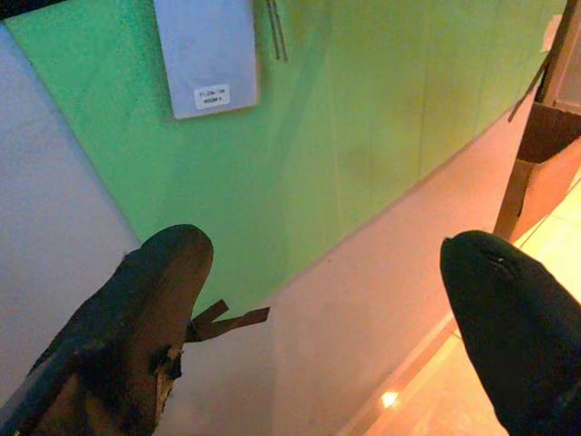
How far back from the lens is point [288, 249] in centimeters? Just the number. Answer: 31.0
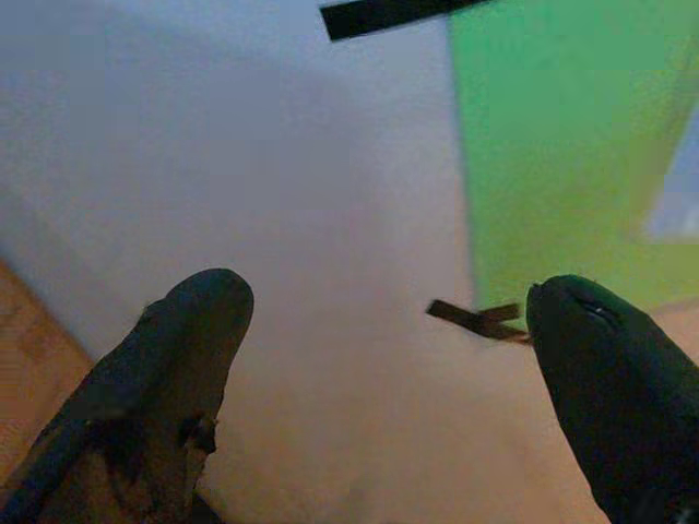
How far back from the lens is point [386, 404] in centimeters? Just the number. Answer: 40.1
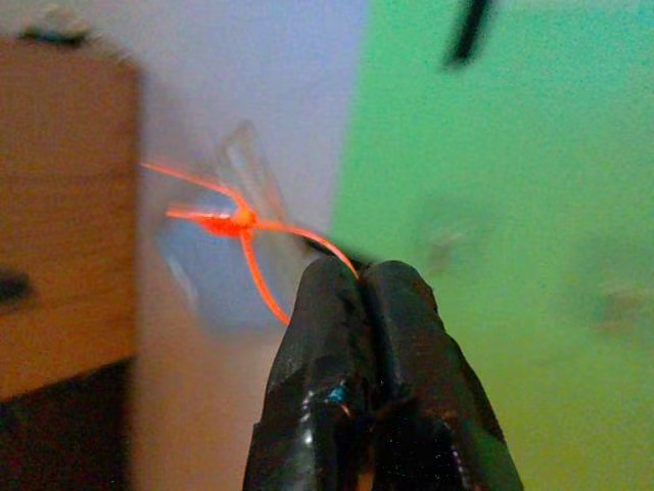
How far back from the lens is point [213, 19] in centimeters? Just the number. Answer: 39.5
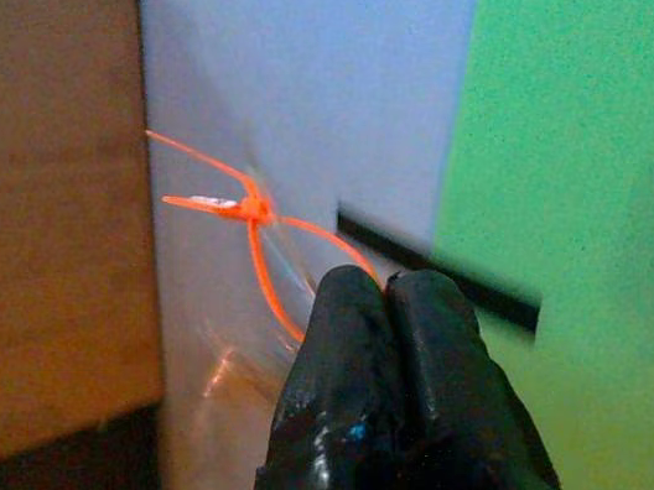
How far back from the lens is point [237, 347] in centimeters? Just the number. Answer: 36.8
